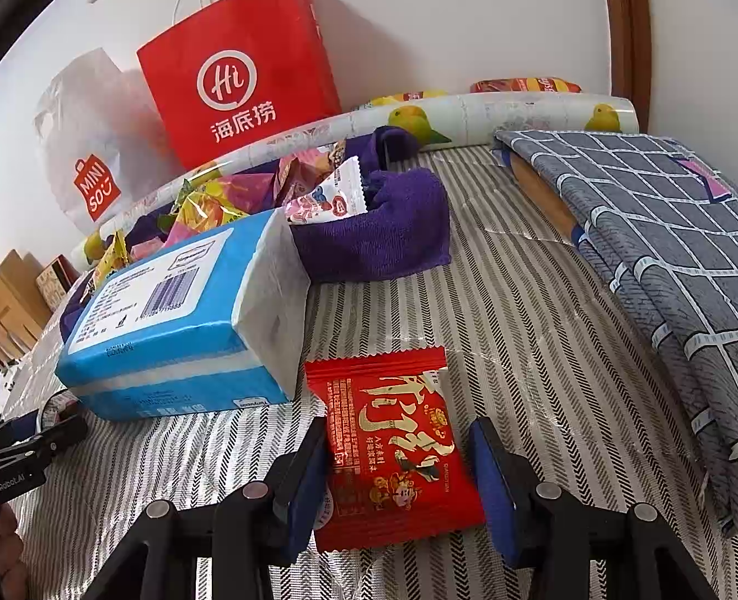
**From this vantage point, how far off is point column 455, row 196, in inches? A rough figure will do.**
11 inches

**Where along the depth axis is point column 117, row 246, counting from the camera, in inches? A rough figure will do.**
10 inches

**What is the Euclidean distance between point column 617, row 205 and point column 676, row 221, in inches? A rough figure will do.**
2 inches

